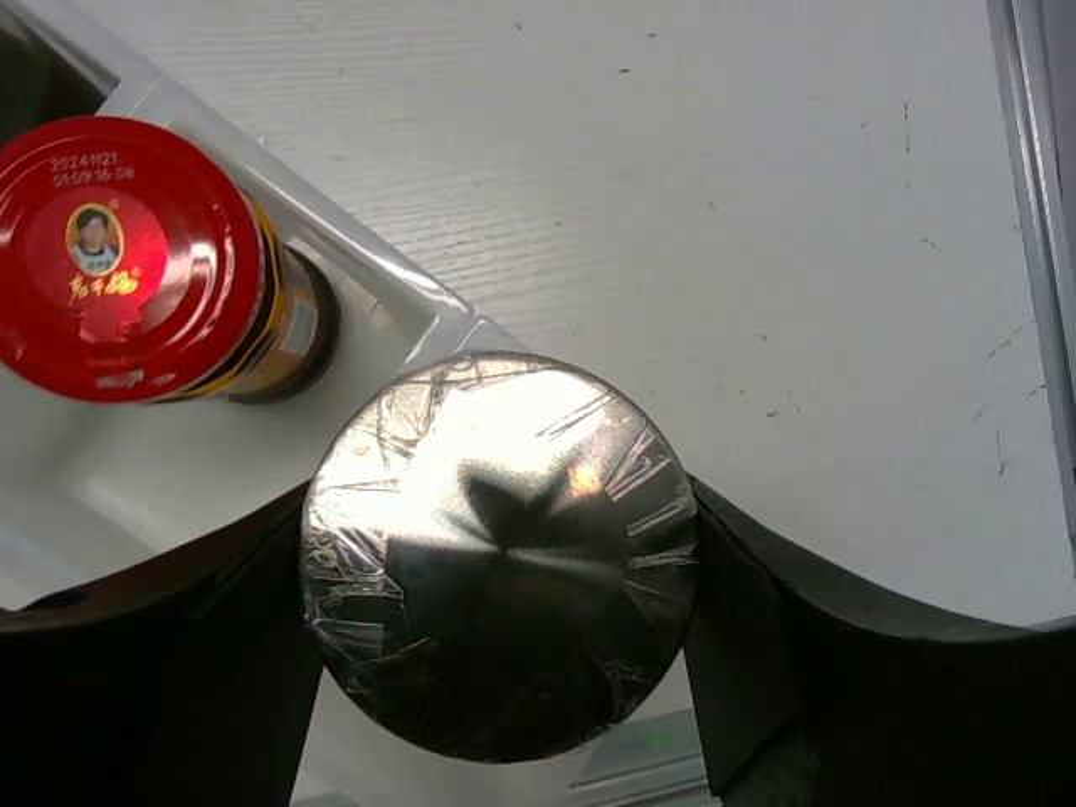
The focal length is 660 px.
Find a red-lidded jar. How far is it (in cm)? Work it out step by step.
Location: (155, 286)
Edges: (168, 131), (168, 399)
Apparent size = 399 - 131 = 268 px
Real size ≈ 6.1 cm
Depth = focal length * real size / apparent size = 660 * 6.1 / 268 = 15.0 cm
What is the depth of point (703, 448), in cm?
30.9
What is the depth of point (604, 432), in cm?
10.9
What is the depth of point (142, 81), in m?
0.204
